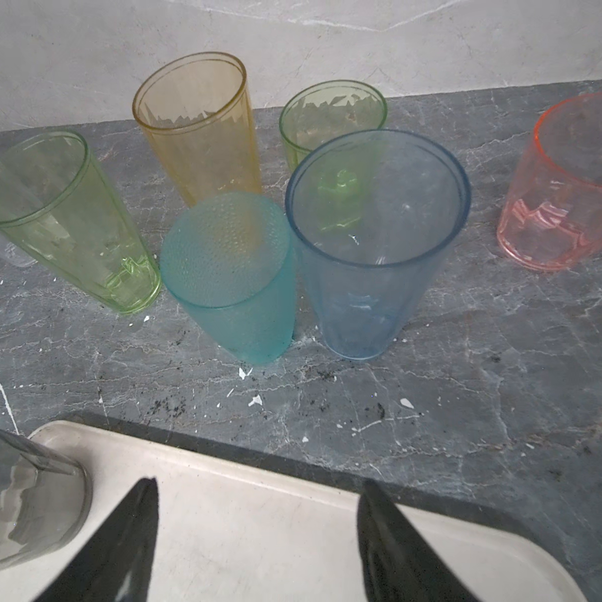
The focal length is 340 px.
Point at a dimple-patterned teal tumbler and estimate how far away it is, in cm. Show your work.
Pixel: (225, 254)
Edge pixels: (164, 284), (294, 274)
Apparent size = √((294 - 164)² + (284 - 274)²) = 130 px
Actual size ≈ 7.3 cm
Depth = focal length × actual size / apparent size = 340 × 7.3 / 130 = 19.1 cm
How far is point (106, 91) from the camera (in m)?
0.490
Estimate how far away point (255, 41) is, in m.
0.402
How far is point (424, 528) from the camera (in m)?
0.204
